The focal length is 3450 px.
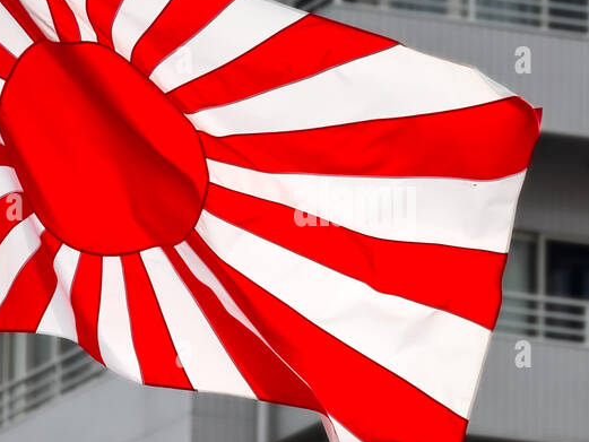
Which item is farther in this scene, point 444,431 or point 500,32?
point 500,32

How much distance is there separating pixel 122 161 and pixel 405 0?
2179cm

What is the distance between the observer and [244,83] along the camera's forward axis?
1875cm

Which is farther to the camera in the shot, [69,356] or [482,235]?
[69,356]

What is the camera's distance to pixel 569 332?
133ft

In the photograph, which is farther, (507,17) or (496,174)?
(507,17)

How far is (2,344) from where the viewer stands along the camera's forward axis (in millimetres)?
42304

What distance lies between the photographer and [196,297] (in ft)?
61.2

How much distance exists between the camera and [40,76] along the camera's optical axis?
18647mm

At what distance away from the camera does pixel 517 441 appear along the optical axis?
38.7 m

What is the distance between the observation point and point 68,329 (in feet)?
60.2

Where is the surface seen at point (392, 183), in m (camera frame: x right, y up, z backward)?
(0.54, 0.20, -18.83)

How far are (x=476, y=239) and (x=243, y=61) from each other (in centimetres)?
162

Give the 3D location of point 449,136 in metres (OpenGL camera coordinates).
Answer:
(0.85, 0.46, -18.89)

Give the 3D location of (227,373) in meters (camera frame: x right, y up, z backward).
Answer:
(-0.36, -0.82, -18.59)

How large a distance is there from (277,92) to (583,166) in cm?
2213

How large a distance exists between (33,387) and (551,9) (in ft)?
25.2

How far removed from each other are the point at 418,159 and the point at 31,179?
2120 mm

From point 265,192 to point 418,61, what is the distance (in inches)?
43.7

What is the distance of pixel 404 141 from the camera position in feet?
61.9

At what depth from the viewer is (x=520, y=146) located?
19.1m
